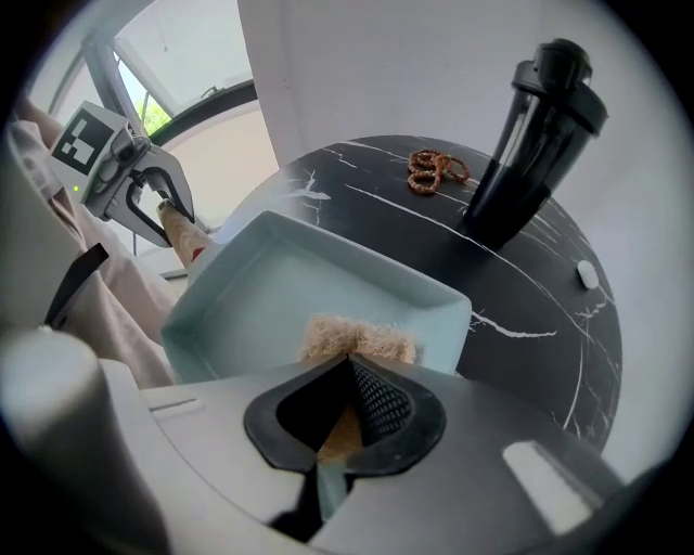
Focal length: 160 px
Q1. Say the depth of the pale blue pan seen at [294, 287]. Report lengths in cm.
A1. Around 14.5 centimeters.

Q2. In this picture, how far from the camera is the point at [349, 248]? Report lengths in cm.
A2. Around 13.3 centimeters.

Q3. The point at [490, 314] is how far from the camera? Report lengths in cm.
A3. Around 12.2 centimeters.

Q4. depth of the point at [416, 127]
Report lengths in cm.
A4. Around 45.8 centimeters.

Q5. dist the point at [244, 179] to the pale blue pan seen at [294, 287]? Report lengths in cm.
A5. Around 118.2 centimeters.

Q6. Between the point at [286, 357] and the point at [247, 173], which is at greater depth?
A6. The point at [247, 173].

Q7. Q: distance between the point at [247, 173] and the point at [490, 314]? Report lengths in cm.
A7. Around 128.3 centimeters.

